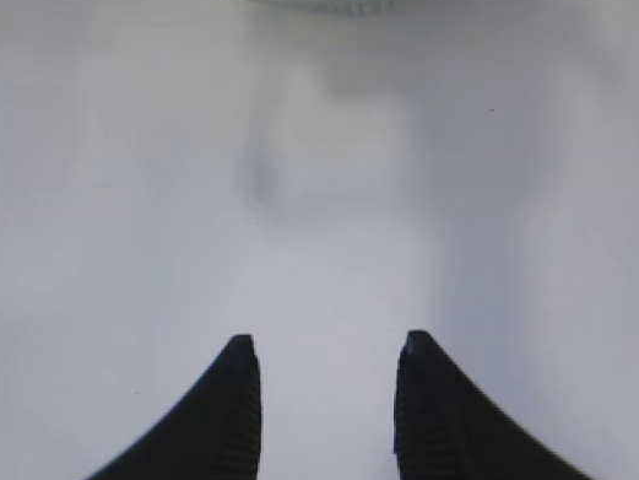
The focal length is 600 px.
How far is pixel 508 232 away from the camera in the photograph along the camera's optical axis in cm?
31.4

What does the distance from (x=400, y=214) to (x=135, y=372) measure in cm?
17.3

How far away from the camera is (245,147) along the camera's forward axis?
0.322m

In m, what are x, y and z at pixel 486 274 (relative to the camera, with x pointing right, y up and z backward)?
(0.088, -0.018, -0.318)

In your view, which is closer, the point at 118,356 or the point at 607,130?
the point at 607,130

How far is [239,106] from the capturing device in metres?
0.319

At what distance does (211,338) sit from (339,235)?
0.302 ft

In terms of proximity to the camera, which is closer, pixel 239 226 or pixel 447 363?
pixel 447 363

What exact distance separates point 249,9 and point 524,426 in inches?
10.42

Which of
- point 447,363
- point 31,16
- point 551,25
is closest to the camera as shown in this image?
point 447,363

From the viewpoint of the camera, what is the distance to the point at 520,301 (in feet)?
1.042

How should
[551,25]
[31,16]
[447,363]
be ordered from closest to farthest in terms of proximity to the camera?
[447,363], [551,25], [31,16]

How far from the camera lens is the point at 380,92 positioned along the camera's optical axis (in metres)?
0.311

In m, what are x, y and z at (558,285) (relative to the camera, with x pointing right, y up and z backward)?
(0.125, -0.024, -0.315)

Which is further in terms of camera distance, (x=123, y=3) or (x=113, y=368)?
(x=113, y=368)

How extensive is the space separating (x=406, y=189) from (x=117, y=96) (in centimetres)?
16.3

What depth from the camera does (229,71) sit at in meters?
0.317

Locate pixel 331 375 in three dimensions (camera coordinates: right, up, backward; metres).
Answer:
(0.007, -0.074, -0.333)

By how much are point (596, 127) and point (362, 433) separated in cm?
20.4

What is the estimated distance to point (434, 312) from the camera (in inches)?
12.71

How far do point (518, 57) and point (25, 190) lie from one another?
0.896 feet

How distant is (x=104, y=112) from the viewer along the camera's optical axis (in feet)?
1.071

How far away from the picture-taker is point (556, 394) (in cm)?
32.3
